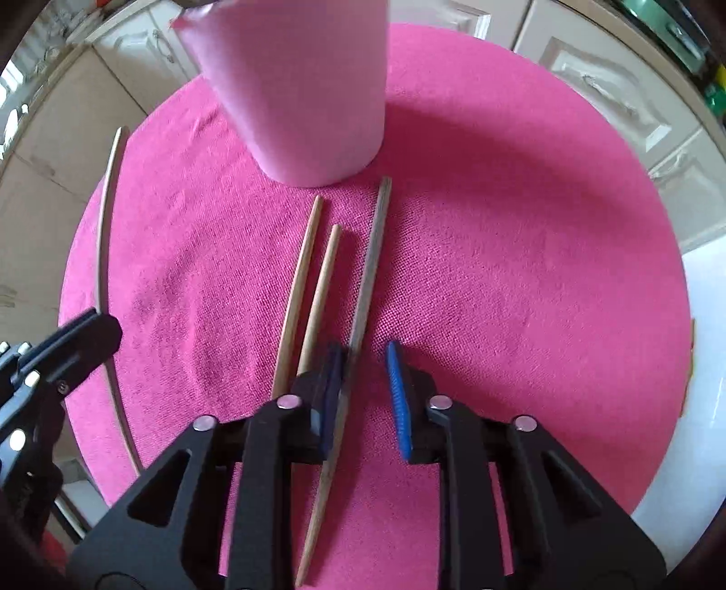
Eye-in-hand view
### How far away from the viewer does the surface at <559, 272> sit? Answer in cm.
Around 13.2 centimetres

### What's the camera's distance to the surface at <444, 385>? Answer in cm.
Around 12.2 centimetres

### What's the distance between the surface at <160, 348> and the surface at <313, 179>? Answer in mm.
Around 133 millimetres

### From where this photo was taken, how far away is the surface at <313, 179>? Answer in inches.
Around 5.5 inches

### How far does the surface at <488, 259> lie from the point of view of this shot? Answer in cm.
Around 13.4 centimetres

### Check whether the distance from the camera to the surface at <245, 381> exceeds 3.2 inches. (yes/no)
Yes

